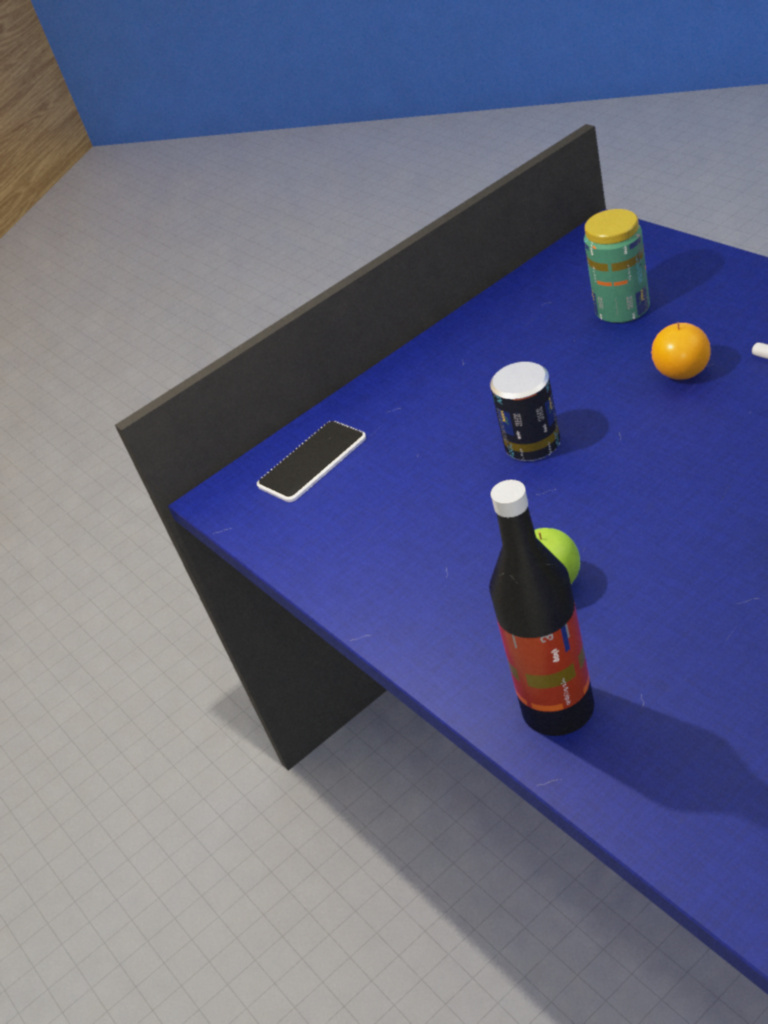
Question: Can you tell how far the jar seen at (x=617, y=265) is from the camera? Report lengths in feet. Answer in a sentence.
Answer: The distance from the camera to the jar seen at (x=617, y=265) comes out to 5.4 feet.

Question: Depth-wise, which is further back, the bottle seen at (x=538, y=622) or the spot at (x=486, y=535)? Answer in a sentence.
Answer: For the bottle seen at (x=538, y=622) versus the spot at (x=486, y=535), the deeper object is the spot at (x=486, y=535).

Question: The can seen at (x=525, y=411) is how far from the camera? Report lengths in feet. Answer in a sentence.
Answer: The can seen at (x=525, y=411) appears at a camera distance of 4.9 feet.

Question: camera to the spot at (x=67, y=669) longer than camera to the spot at (x=590, y=302)? Return a boolean.
Answer: true

Question: What depth does the camera see the phone seen at (x=311, y=461) at? Report lengths in feet. Answer in a sentence.
Answer: The phone seen at (x=311, y=461) appears at a camera distance of 5.4 feet.

Question: Now find how far the bottle seen at (x=538, y=622) is from the spot at (x=486, y=535). Report lengths in feet. Answer in a sentence.
Answer: Measured in 3D, the distance from the spot at (x=486, y=535) to the bottle seen at (x=538, y=622) is 1.2 feet.

Question: Say the depth of the spot at (x=512, y=399). Report lengths in feet. Answer in a sentence.
Answer: The depth of the spot at (x=512, y=399) is 4.8 feet.

Question: Distance of the spot at (x=307, y=484) from the lens? Report lengths in feet. Answer in a sentence.
Answer: The distance from the camera to the spot at (x=307, y=484) is 5.3 feet.

